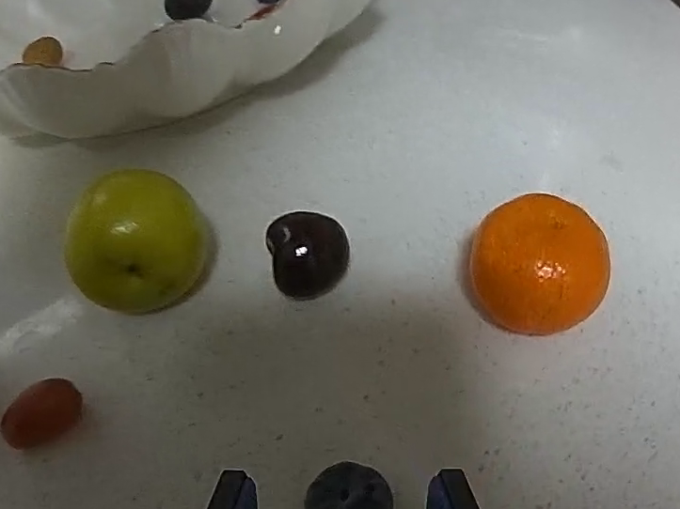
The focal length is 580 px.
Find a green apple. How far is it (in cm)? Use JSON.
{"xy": [134, 239], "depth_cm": 16.8}
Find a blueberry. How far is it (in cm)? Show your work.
Pixel: (348, 501)
Endpoints: (304, 504), (393, 504)
Size in the image = 393 - 304 = 89 px
Actual size ≈ 2.3 cm
Distance from the camera = focal length · actual size / size in the image = 580 · 2.3 / 89 = 15.0 cm
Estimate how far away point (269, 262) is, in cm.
20.6
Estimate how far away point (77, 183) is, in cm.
24.5
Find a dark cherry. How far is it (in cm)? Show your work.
Pixel: (307, 253)
Endpoints: (300, 212), (319, 297)
Size in the image = √((319 - 300)² + (297 - 212)²) = 87 px
Actual size ≈ 2.8 cm
Distance from the camera = focal length · actual size / size in the image = 580 · 2.8 / 87 = 18.7 cm
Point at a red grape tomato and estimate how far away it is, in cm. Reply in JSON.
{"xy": [39, 412], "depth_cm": 16.3}
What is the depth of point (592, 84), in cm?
27.0
